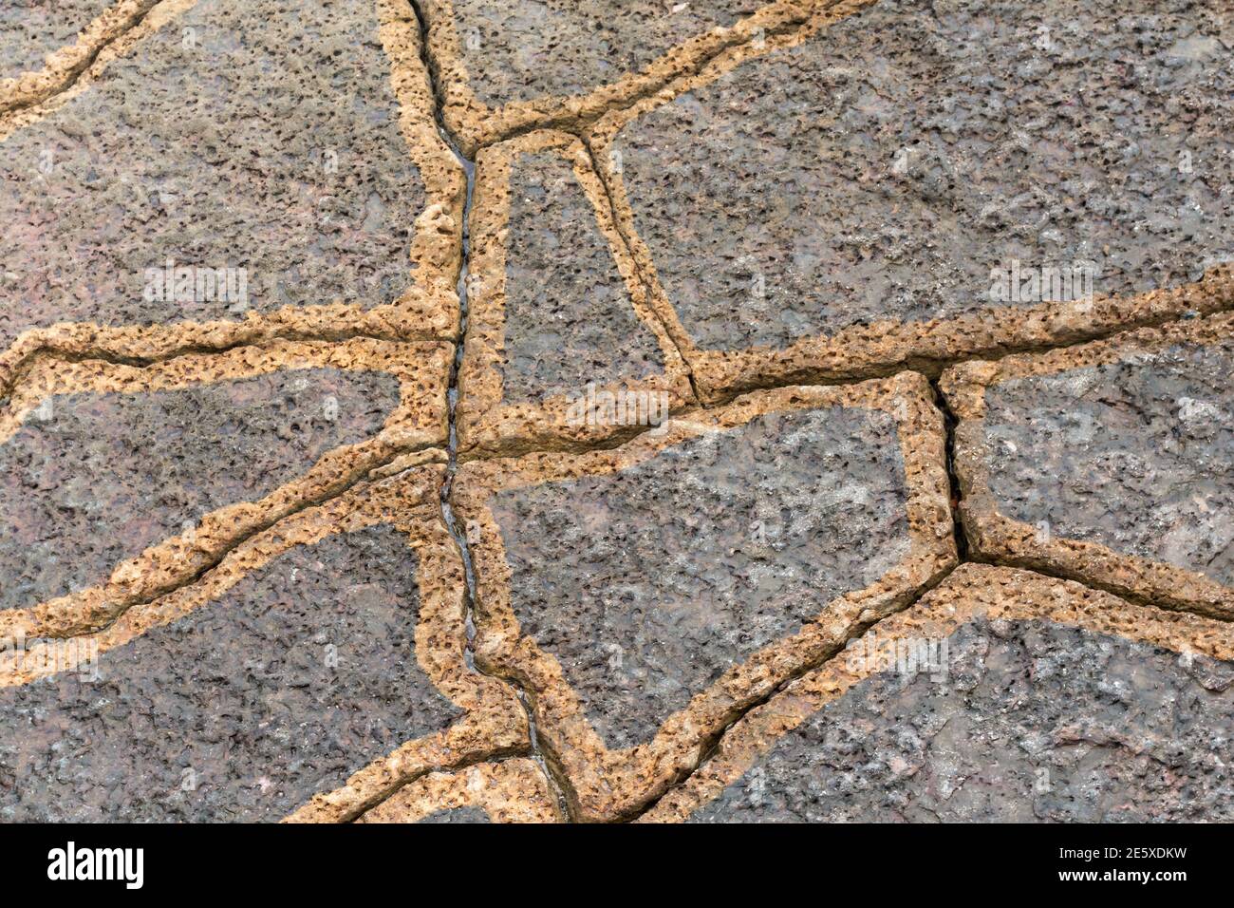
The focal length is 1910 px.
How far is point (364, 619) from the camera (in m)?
1.390
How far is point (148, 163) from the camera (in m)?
1.533
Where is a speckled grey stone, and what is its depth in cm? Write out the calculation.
Location: (702, 556)
Endpoints: (529, 633), (902, 463)
Size in pixels = √((902 − 529)² + (633 − 463)²) = 410 px
True size ≈ 30.0 cm
Depth = focal length × true size ÷ size in pixels = 1910 × 30.0 ÷ 410 = 139.8 cm
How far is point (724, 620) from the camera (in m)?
1.374
